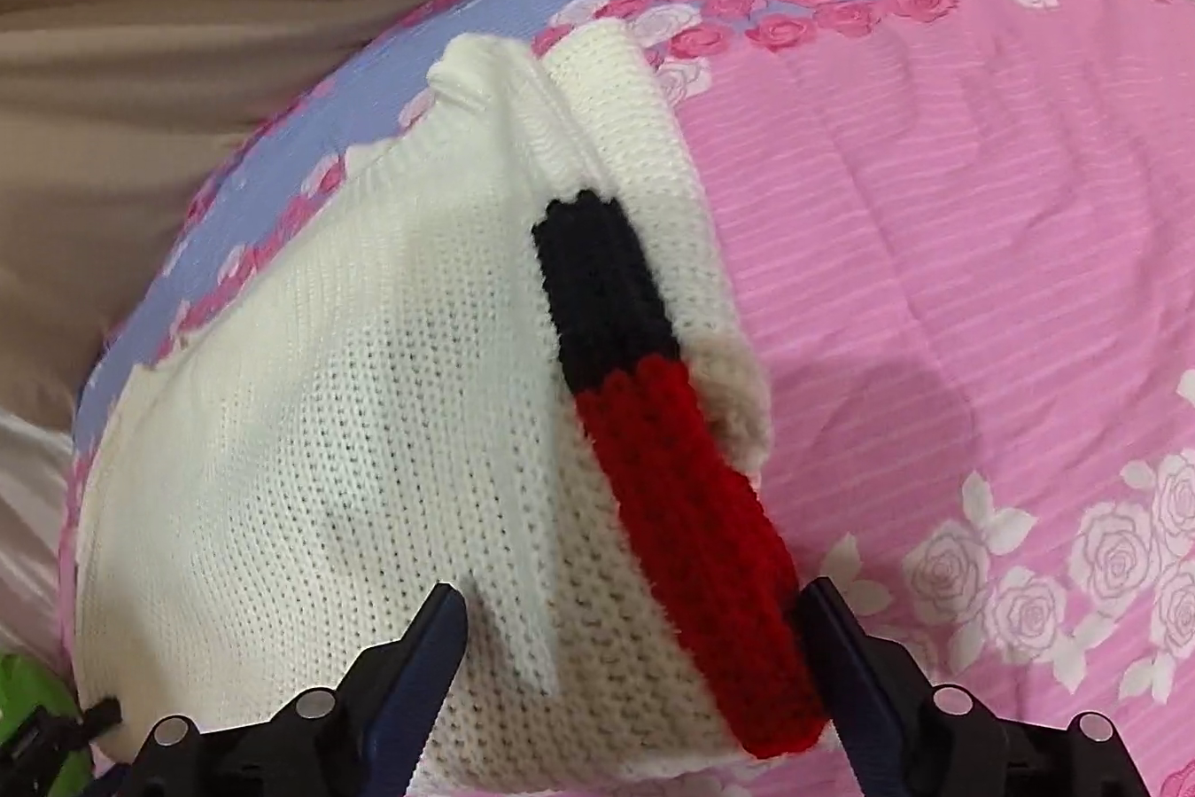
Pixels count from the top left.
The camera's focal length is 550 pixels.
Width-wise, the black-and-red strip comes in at twenty-four millimetres.
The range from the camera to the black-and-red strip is one hundred ten millimetres.
